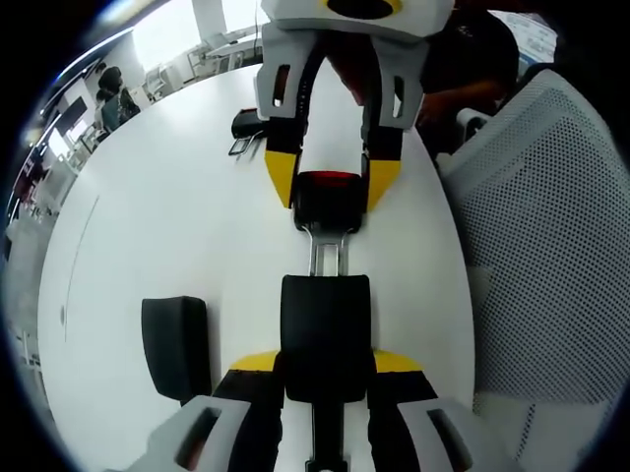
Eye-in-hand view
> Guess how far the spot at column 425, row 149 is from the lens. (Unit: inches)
7.7 in
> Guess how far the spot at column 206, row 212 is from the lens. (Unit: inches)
6.7 in
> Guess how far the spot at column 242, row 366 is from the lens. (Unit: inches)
3.1 in
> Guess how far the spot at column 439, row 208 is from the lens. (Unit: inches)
6.5 in
